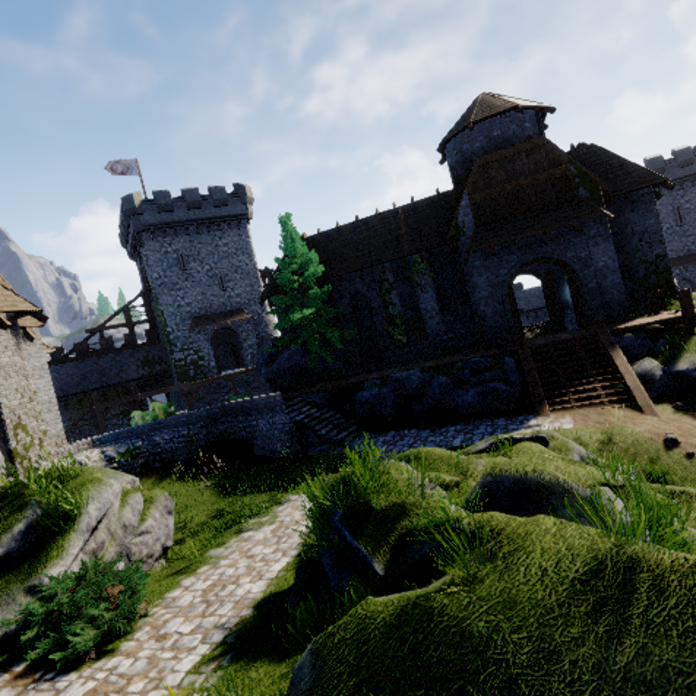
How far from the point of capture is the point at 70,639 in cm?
654

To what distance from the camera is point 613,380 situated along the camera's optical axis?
18.2m

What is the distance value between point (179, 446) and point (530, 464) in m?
15.1

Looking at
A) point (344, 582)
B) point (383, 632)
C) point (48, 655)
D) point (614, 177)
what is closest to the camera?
point (383, 632)

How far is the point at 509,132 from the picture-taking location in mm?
25271

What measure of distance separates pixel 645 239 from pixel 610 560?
24212mm

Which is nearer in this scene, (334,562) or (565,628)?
(565,628)

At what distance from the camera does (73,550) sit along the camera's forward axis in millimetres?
8445

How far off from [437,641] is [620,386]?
16.4 m

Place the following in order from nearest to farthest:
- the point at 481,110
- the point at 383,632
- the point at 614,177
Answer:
the point at 383,632, the point at 614,177, the point at 481,110

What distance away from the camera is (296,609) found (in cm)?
653

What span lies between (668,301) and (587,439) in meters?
13.8

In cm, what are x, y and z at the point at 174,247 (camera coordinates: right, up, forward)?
(-1578, 912, 4137)

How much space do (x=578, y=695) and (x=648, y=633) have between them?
0.70 meters

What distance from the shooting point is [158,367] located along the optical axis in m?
41.8

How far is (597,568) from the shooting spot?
4215 mm

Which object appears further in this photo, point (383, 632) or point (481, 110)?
point (481, 110)

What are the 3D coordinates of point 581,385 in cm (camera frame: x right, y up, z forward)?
(880, -139, 1839)

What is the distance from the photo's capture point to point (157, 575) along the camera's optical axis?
9.75 meters

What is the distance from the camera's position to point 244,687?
5469 mm

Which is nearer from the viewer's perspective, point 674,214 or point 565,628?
point 565,628

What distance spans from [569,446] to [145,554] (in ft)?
35.9

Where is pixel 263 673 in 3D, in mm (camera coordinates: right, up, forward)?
(-1041, -3957, 5680)
